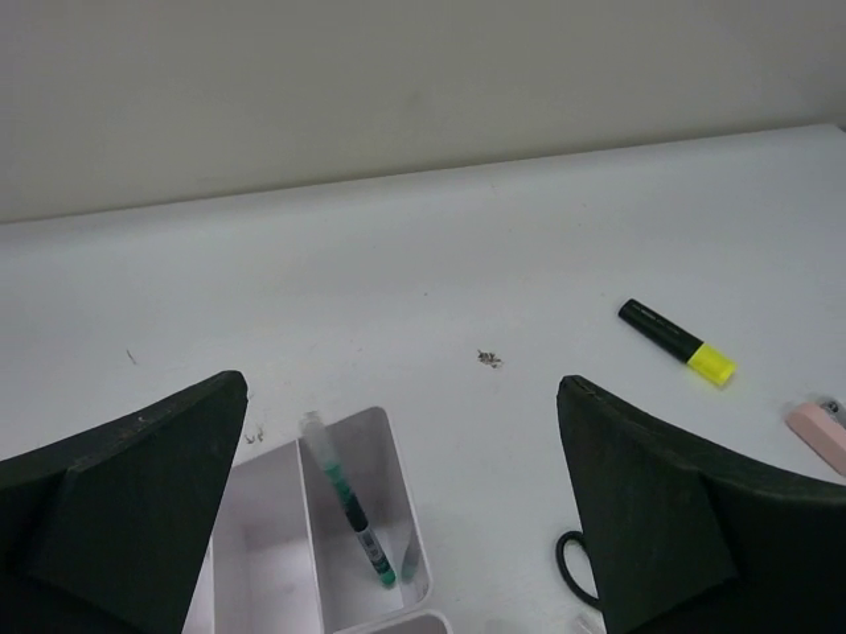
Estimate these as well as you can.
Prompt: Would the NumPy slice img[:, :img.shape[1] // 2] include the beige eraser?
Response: no

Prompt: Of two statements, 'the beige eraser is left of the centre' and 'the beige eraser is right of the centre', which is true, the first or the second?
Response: the second

